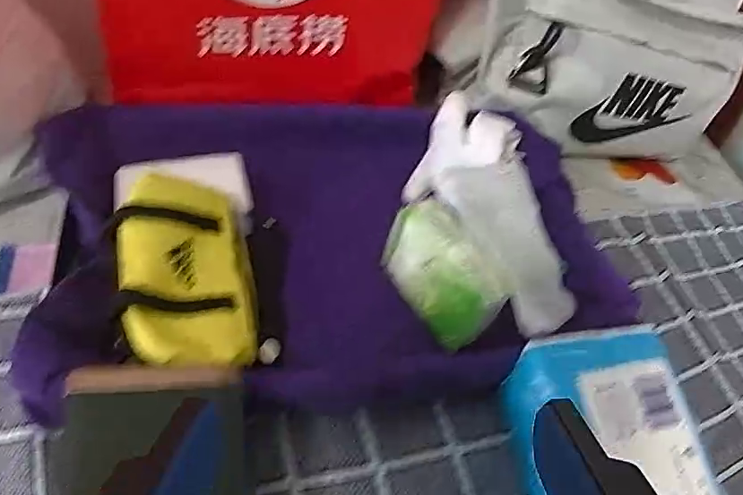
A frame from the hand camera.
Query: If a card slides sideways across the lens and the green tissue pack at <441, 284> is still visible after the yellow pouch at <179, 268> is hidden, which side did the card come from, right or left?
Result: Left
Query: If a robot asked for the item further left, in the camera's view, chose wrongly, which did it take, the green tissue pack at <441, 284> or the yellow pouch at <179, 268>?
Result: The green tissue pack
